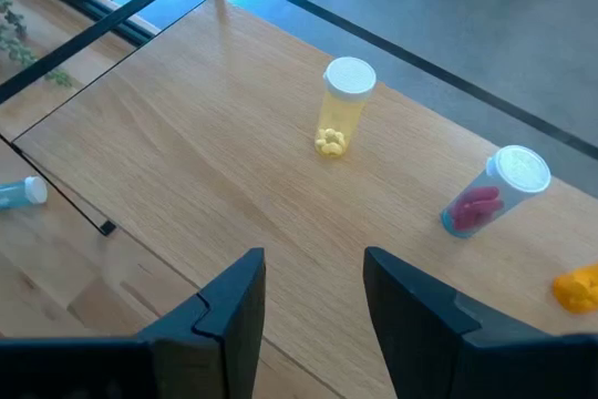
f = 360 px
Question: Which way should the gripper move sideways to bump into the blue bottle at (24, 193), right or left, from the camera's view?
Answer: left

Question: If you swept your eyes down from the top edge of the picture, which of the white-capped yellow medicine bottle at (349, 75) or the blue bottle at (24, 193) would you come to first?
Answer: the white-capped yellow medicine bottle

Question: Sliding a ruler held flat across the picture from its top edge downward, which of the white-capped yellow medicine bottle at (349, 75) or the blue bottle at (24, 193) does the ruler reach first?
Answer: the white-capped yellow medicine bottle

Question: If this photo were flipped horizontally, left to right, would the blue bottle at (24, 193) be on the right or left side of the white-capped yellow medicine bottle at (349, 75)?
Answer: right

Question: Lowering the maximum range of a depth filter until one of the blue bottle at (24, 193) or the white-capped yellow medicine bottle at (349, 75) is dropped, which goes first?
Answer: the blue bottle

